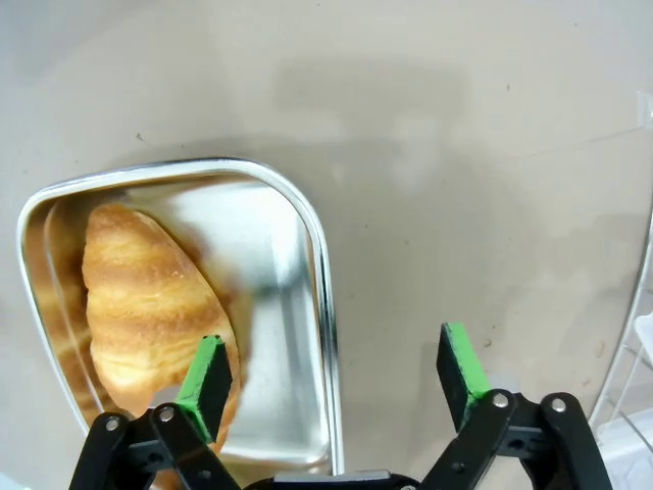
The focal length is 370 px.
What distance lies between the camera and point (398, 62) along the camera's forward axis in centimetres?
13.3

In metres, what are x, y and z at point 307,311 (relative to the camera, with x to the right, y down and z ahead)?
(-0.009, 0.027, 0.169)

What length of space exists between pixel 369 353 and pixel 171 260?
0.331 feet

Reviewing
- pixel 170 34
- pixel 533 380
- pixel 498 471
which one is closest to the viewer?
pixel 170 34

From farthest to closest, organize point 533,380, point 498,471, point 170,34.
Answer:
point 498,471 > point 533,380 > point 170,34

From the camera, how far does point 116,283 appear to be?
13.2cm

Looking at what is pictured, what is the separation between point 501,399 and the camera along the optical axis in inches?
3.51

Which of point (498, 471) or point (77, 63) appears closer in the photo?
point (77, 63)

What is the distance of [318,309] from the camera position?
16.8 cm

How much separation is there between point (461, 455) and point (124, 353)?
0.127m

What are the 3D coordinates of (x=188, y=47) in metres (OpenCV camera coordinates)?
(-0.059, -0.088, 0.135)

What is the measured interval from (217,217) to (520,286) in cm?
14.3

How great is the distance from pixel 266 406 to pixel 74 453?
0.206m

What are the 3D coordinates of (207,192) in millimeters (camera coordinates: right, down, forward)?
(-51, -26, 153)

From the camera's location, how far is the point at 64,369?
136mm

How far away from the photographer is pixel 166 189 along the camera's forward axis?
0.154 m

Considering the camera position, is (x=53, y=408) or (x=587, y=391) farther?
(x=53, y=408)

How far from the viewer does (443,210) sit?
151mm

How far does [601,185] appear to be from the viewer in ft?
0.462

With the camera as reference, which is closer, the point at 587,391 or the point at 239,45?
the point at 239,45

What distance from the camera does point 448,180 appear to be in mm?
147

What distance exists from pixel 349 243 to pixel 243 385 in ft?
0.313

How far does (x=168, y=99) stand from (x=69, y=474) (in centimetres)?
34.4
